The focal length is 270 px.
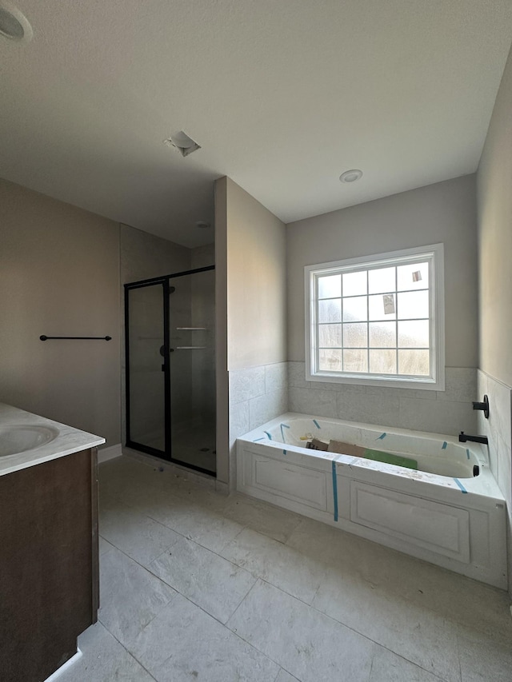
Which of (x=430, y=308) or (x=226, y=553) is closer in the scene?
(x=226, y=553)

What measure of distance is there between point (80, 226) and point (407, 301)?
317 cm

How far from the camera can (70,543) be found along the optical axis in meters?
1.02

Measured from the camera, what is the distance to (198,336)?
9.95ft

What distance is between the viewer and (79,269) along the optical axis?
256 centimetres

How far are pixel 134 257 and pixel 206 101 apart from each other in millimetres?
1994

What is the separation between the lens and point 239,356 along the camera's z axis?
2211mm

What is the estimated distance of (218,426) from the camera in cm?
216

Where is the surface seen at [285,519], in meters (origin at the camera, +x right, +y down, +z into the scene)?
(0.20, 1.22, 1.83)

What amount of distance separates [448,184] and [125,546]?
347 cm

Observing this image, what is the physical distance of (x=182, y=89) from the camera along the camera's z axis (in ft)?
4.46

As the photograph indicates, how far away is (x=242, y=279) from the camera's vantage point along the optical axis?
7.41 ft

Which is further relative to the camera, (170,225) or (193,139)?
(170,225)

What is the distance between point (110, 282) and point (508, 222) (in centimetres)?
314

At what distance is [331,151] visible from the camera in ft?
6.01

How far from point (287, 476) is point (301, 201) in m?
2.38

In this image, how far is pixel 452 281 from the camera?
2.17 meters

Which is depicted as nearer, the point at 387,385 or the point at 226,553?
the point at 226,553

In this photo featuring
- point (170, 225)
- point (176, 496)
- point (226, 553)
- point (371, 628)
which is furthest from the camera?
point (170, 225)

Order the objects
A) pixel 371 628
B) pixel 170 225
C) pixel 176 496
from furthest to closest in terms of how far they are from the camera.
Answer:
pixel 170 225
pixel 176 496
pixel 371 628

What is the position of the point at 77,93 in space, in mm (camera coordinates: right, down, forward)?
(-920, -1277, 1370)

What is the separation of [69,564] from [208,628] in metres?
0.63

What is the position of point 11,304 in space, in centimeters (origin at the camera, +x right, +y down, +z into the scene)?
(-195, -29, 212)
